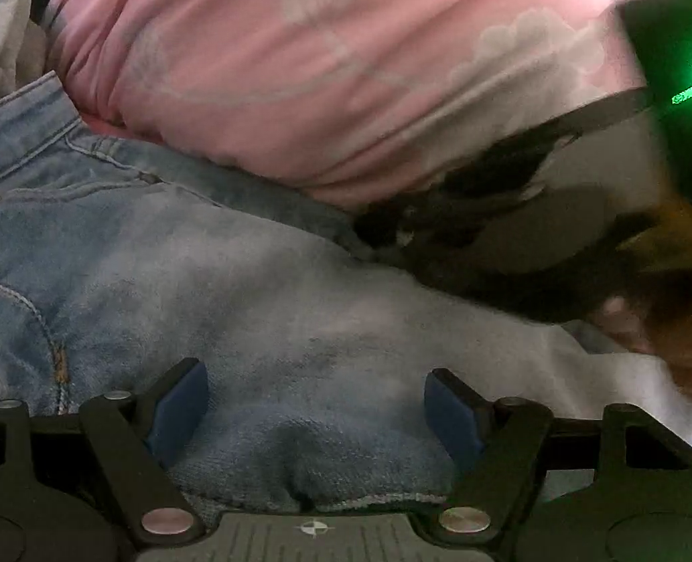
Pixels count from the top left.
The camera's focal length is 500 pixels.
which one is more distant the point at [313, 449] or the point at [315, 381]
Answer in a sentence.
Checking the point at [313, 449] against the point at [315, 381], the farther from the camera turns out to be the point at [315, 381].

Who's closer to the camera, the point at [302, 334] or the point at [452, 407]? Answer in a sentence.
Of the point at [302, 334] and the point at [452, 407], the lower depth value goes to the point at [452, 407].

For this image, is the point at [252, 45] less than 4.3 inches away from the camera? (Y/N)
N

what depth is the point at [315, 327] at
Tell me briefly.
The camera depth at the point at [315, 327] is 6.6 inches.

